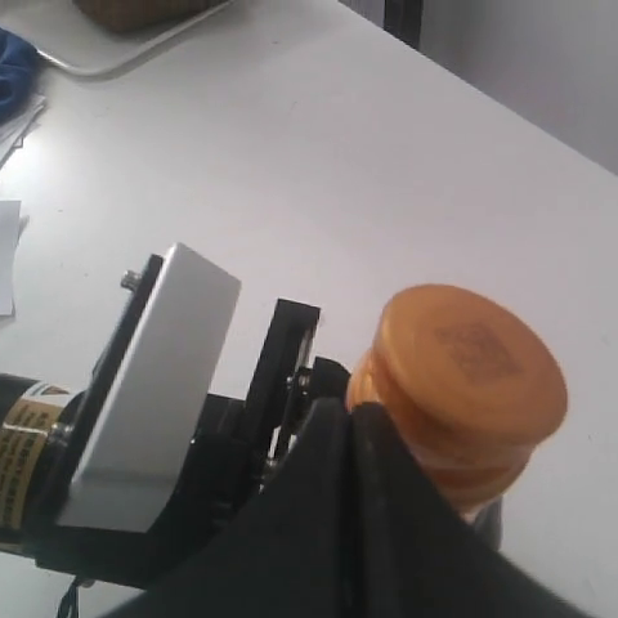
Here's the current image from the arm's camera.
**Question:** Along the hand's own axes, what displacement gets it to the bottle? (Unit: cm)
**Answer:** right 2.4 / up 0.7 / back 0.6

